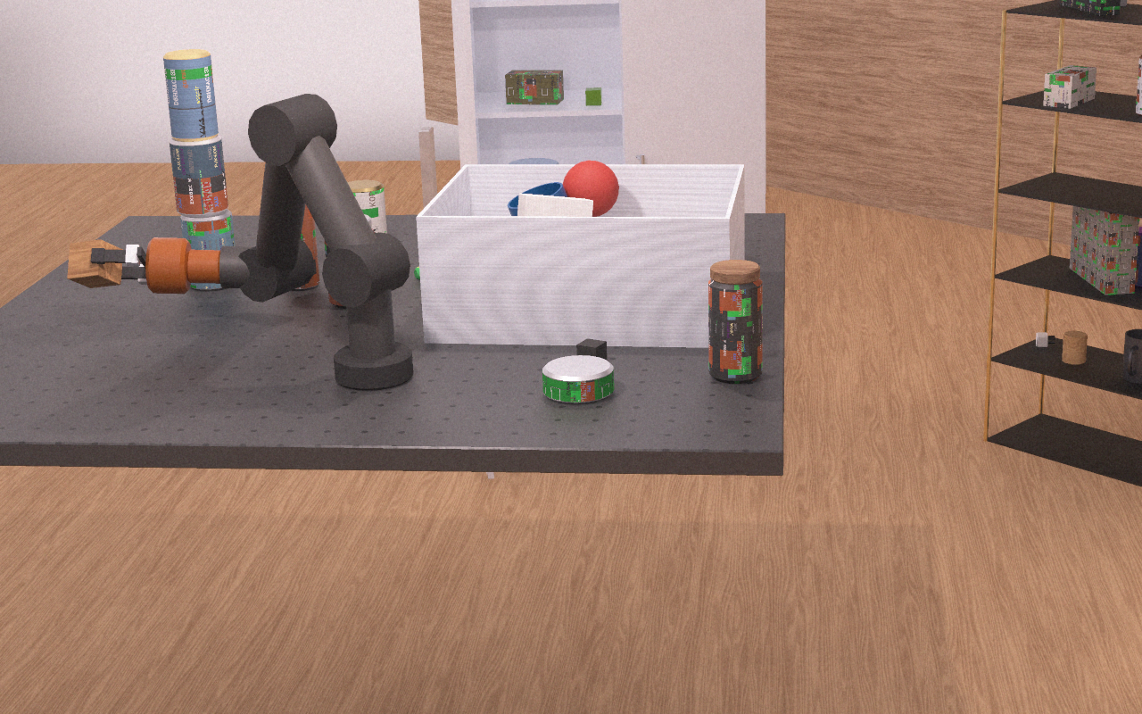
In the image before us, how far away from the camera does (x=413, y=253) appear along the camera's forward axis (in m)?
2.743

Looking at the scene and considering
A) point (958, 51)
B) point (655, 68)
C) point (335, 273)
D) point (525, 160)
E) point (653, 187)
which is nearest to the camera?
point (335, 273)

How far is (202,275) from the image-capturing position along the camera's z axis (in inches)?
93.54

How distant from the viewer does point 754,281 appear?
6.891ft

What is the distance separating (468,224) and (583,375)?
302 millimetres

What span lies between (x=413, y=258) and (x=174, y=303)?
380 millimetres

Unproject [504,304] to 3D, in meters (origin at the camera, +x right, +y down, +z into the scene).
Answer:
(-0.086, -0.067, 2.289)

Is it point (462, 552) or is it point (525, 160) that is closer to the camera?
point (525, 160)

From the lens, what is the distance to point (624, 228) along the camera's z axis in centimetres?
223.1

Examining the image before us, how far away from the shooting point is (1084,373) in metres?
3.921

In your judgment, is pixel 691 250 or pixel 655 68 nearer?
pixel 691 250

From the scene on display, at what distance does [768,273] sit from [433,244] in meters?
0.551

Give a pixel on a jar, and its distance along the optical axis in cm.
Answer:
(735,321), 210.2 cm

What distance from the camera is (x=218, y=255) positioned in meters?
2.378

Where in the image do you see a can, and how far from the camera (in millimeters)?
(191, 95), 2497 millimeters

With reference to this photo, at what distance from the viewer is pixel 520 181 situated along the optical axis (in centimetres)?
253.9

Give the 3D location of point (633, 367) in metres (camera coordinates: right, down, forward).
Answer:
(0.077, 0.013, 2.205)

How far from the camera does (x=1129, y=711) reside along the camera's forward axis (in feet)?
9.671

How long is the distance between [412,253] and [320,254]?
14.4cm
